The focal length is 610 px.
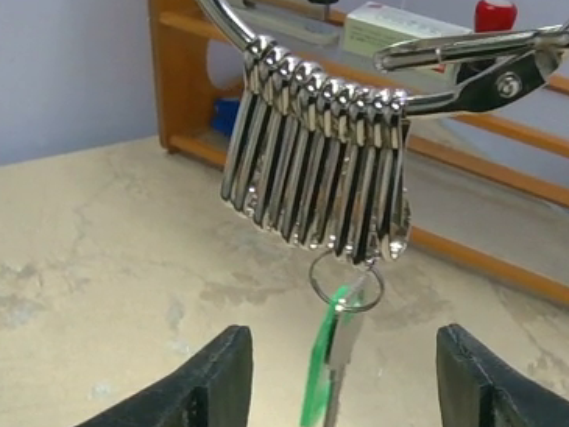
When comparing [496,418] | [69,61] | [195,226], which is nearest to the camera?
[496,418]

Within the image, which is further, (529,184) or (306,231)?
(529,184)

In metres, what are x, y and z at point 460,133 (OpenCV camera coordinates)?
(0.232, -0.105, 0.798)

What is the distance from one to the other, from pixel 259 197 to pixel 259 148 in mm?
10

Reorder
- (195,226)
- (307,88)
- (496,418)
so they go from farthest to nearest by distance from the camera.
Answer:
1. (195,226)
2. (307,88)
3. (496,418)

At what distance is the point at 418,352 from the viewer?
49.8 centimetres

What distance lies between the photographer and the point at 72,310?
1.720 feet

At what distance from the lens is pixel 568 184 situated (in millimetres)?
691

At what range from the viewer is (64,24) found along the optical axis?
0.688 m

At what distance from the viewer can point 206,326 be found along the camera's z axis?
1.691 ft

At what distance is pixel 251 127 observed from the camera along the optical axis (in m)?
0.134

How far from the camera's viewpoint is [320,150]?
12.8 cm

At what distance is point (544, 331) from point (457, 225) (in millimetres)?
160

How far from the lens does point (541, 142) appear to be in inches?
18.87

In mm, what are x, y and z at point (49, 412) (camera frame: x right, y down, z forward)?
(-168, 142, 443)

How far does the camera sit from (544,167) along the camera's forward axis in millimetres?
714

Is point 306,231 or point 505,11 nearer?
point 306,231

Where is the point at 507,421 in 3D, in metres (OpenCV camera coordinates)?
(0.032, 0.030, 0.082)

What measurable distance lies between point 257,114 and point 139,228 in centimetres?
50.6

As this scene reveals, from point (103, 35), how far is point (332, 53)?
26.8 centimetres

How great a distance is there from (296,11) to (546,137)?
0.930 ft

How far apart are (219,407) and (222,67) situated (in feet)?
2.244

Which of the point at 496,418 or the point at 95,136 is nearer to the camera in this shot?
the point at 496,418
